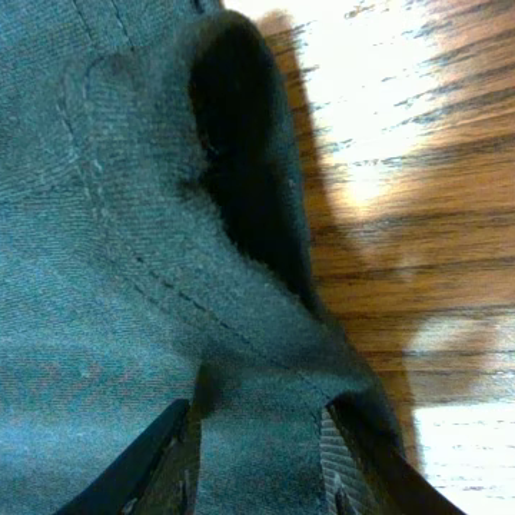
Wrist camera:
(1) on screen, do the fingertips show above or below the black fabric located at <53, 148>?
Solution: The fingertips appear below the black fabric located at <53, 148> in the 2D image.
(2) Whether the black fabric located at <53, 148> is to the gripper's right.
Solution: Nope.
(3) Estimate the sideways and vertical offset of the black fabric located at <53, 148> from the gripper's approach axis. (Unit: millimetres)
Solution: Move the gripper 35 millimetres left and 55 millimetres up.
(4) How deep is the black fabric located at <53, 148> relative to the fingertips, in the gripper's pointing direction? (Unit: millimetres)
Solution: Around 6 millimetres forward.
